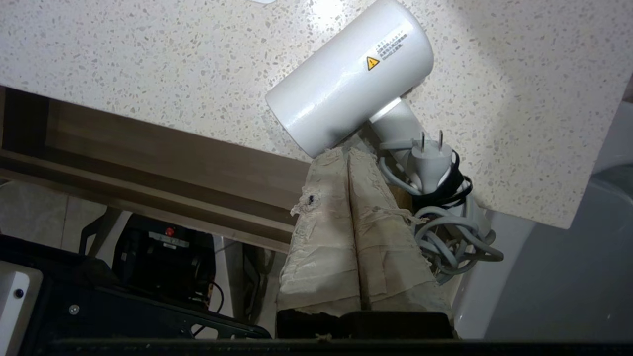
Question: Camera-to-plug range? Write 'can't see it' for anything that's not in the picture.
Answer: 23.9 centimeters

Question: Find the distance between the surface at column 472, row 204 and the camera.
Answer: 26.6 centimeters

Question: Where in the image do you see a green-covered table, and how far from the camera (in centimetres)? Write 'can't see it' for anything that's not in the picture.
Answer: can't see it

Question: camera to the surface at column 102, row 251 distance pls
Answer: 102.7 centimeters

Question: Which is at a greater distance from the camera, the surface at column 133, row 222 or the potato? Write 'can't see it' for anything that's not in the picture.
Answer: can't see it

